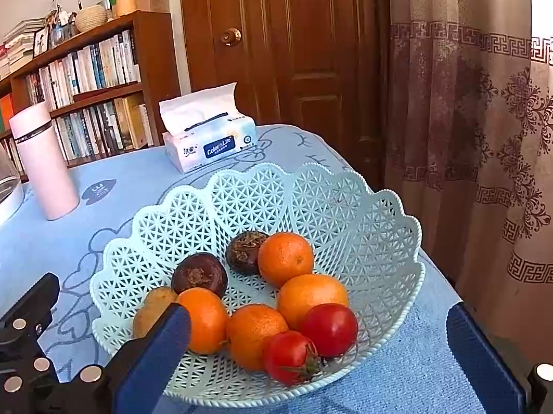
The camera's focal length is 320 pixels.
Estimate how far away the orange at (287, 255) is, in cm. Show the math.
Actual size: about 3.9 cm
Edges: (259, 268), (310, 245)
Apparent size = sqrt((310 - 259)^2 + (268 - 245)^2) = 56 px
Depth = focal length * actual size / apparent size = 320 * 3.9 / 56 = 22.3 cm
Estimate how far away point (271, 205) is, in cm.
28.3
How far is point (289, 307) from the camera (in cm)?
17.7
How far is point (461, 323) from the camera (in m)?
0.094
